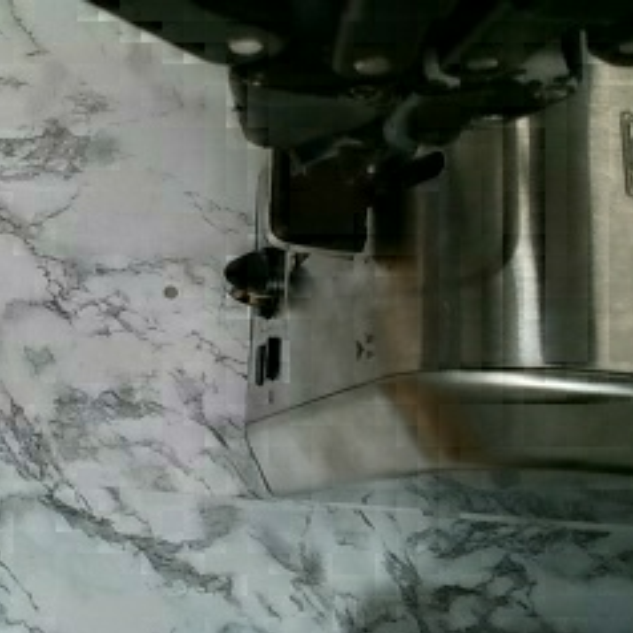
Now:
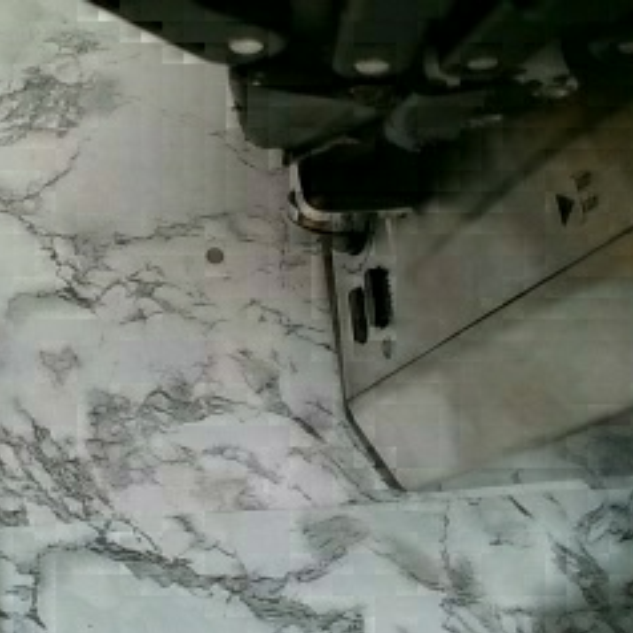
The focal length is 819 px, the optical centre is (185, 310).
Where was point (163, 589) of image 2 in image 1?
[89, 538]
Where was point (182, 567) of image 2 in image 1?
[106, 525]
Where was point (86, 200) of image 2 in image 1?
[78, 233]
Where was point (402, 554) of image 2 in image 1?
[270, 540]
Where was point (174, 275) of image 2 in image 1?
[136, 303]
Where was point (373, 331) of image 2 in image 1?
[266, 380]
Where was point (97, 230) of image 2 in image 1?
[82, 258]
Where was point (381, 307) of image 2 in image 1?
[272, 366]
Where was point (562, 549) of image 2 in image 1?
[392, 556]
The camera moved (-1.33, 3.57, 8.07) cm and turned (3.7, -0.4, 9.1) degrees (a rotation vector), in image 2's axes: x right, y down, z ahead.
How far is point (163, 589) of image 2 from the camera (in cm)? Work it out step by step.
Same point in image 1: (89, 538)
Lens distortion: small
Without the rotation = (89, 538) rotated by (-3.7, 0.4, -9.1) degrees = (135, 608)
Disparity in x = 135 - 163 = -28 px
Pixels from centre = 135 - 185 = -50 px
Depth = (focal length * move right - pixels from centre * move ahead) / disparity = (819 * (-1.33) - (-50) * 8.07) / (-28) = (-1089.27 - (-403.5)) / (-28) = -685.77 / (-28) = 24.5 cm
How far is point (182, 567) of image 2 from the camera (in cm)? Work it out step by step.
Same point in image 1: (106, 525)
Lens distortion: small
Without the rotation = (106, 525) rotated by (-3.7, 0.4, -9.1) degrees = (150, 592)
Disparity in x = 150 - 182 = -32 px
Pixels from centre = 150 - 185 = -35 px
Depth = (focal length * move right - pixels from centre * move ahead) / disparity = (819 * (-1.33) - (-35) * 8.07) / (-32) = (-1089.27 - (-282.45)) / (-32) = -806.82 / (-32) = 25.2 cm
